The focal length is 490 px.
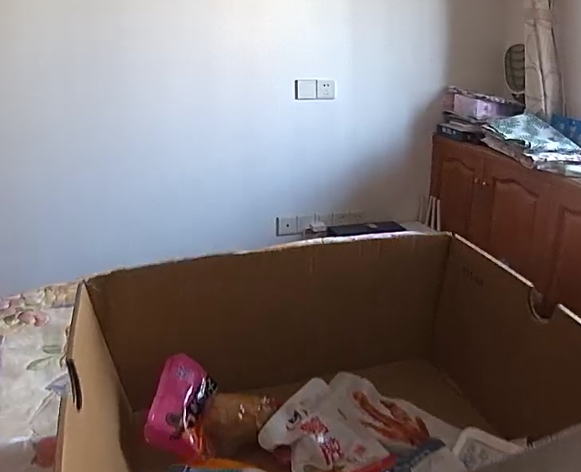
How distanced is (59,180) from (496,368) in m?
1.666

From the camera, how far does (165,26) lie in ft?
5.170

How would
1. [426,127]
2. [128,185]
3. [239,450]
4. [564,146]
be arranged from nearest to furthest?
[239,450] < [564,146] < [128,185] < [426,127]

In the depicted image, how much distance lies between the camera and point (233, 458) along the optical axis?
0.286m

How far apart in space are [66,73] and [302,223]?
1084 mm

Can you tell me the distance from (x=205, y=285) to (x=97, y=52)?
59.68 inches

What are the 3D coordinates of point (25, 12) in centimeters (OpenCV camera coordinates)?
(-88.3, -82.9, 139.1)

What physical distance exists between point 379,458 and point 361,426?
1.06 inches

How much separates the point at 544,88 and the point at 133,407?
1824 millimetres

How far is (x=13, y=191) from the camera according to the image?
1586 millimetres

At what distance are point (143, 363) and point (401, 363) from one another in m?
0.212

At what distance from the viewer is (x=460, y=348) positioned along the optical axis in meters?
0.361

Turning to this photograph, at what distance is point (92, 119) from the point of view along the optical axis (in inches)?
63.24

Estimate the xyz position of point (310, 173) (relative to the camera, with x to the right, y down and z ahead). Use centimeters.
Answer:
(7.9, -24.9, 192.6)

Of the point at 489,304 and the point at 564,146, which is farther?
the point at 564,146

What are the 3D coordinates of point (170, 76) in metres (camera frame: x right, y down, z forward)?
(-0.415, -0.581, 1.646)

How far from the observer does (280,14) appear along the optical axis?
1.676 metres

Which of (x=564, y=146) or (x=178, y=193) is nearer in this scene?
(x=564, y=146)

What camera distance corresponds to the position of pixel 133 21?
1534 mm

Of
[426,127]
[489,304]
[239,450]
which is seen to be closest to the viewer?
[239,450]

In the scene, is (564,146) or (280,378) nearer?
(280,378)

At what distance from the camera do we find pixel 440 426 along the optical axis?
0.304 metres

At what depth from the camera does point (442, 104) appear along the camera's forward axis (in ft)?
6.466
